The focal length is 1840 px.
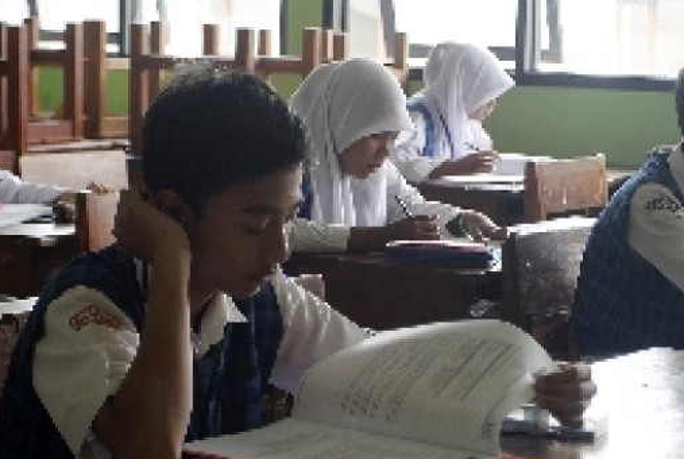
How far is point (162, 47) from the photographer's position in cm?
755

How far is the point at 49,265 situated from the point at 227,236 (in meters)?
2.56

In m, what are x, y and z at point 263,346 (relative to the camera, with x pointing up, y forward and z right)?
(-0.13, 1.99, -0.08)

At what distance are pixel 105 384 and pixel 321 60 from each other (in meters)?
5.05

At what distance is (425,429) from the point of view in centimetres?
174

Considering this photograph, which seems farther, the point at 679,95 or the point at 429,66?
the point at 429,66

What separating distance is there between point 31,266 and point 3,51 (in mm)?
2893

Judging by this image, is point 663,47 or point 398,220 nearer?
point 398,220

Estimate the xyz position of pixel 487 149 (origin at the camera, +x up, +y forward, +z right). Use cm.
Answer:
(30, 683, 54)

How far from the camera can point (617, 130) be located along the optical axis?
276 inches

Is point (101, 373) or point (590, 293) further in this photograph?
point (590, 293)

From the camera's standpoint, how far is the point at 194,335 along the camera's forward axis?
6.13ft

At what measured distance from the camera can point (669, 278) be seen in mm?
3157

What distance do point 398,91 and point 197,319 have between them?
2646 millimetres

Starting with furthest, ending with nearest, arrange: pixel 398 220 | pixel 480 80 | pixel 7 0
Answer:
1. pixel 7 0
2. pixel 480 80
3. pixel 398 220

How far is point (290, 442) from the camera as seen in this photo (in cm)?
174

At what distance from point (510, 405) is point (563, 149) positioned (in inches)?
218

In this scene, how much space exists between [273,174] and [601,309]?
1598 mm

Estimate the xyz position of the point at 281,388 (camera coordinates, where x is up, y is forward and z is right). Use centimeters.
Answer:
(-18, 206, -7)

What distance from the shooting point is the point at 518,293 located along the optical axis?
128 inches

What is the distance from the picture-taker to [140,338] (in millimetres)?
1710

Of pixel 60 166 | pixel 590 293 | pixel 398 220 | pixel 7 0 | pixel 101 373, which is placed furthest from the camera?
pixel 7 0

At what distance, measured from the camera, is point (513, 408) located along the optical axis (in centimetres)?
173
